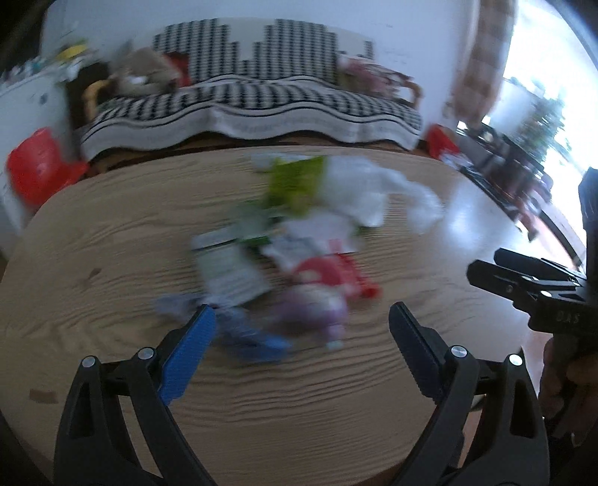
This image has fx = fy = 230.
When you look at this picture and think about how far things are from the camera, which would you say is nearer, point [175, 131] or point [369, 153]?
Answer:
point [369, 153]
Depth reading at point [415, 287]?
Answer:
0.249 metres
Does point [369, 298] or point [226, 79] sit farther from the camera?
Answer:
point [226, 79]
